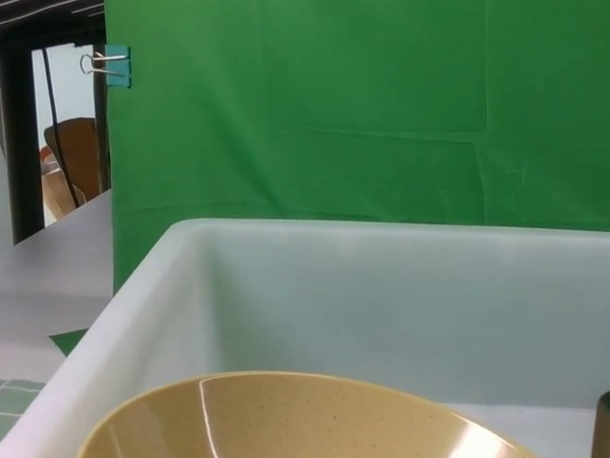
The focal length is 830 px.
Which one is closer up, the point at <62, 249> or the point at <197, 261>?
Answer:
point at <197, 261>
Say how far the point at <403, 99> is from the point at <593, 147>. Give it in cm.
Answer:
15.6
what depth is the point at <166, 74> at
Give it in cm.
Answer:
69.8
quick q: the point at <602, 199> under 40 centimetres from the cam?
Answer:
No
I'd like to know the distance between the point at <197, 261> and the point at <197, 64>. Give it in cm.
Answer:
16.4
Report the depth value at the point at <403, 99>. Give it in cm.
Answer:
66.8
